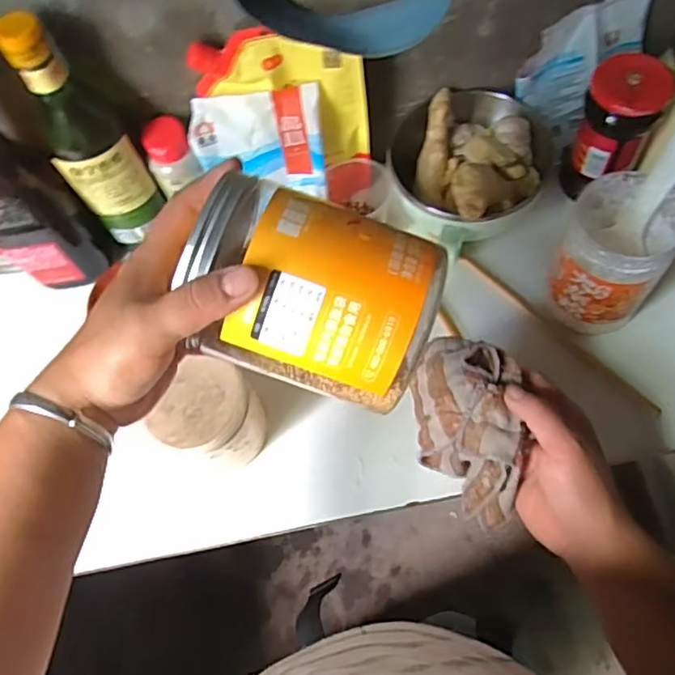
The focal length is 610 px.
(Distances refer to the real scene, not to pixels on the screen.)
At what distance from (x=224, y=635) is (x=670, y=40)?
1.191 m

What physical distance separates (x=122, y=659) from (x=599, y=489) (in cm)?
103.1

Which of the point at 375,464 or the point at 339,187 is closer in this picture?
the point at 375,464

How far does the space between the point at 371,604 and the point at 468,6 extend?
3.545ft

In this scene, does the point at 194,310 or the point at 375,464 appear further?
the point at 375,464

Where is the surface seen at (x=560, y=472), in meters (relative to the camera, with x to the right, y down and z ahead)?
(0.137, 0.083, 0.377)

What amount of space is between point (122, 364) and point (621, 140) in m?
0.476

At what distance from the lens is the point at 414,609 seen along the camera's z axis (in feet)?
4.125

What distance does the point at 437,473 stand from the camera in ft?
1.664

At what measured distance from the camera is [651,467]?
86.3 centimetres

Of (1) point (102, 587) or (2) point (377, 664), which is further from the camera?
(1) point (102, 587)

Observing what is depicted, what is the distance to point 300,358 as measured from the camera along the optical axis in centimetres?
29.3

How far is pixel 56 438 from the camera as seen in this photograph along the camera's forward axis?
277 mm

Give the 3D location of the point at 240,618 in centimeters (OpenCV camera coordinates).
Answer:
(-19.3, 56.1, 121.8)

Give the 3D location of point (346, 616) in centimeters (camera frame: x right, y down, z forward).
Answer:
(1.8, 55.2, 120.9)

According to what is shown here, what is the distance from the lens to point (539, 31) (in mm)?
545

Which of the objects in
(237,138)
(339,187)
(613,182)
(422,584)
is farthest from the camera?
(422,584)

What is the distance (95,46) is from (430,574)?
1.111 m

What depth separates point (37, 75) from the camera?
45.6cm

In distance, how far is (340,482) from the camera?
1.717 ft

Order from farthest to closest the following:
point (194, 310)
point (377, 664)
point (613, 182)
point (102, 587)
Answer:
point (102, 587) → point (613, 182) → point (377, 664) → point (194, 310)

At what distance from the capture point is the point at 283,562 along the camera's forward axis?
126.9 centimetres

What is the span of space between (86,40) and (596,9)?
0.431 m
